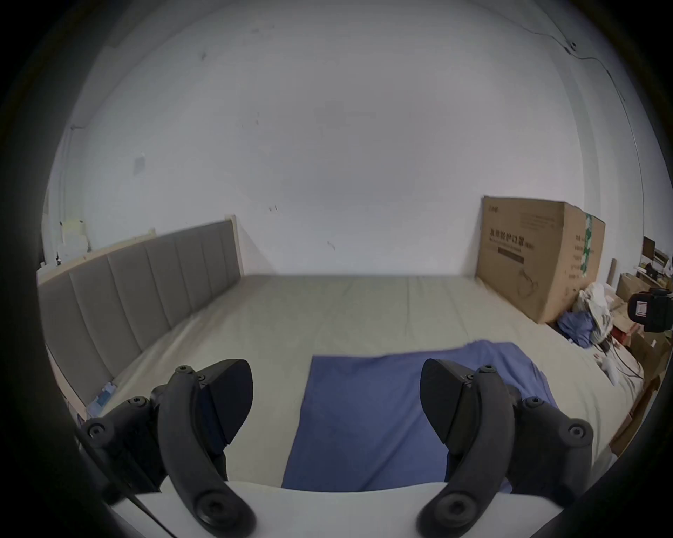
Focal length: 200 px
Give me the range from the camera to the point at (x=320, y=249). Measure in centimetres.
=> 114 cm.
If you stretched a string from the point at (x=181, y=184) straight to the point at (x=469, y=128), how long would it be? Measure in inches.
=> 76 in.
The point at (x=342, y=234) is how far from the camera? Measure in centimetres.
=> 110 cm.
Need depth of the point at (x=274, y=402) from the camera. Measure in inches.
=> 14 in.
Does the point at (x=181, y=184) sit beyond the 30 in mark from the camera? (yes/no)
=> Yes.
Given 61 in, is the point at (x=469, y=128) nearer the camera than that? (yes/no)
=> Yes.
